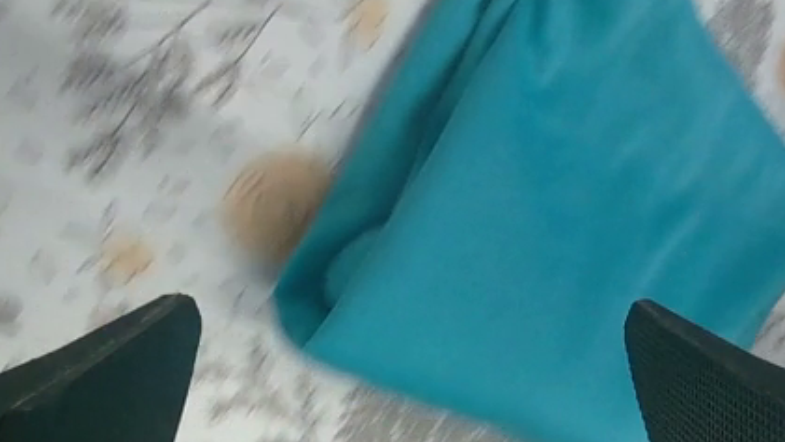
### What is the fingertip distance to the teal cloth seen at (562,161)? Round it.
14 cm

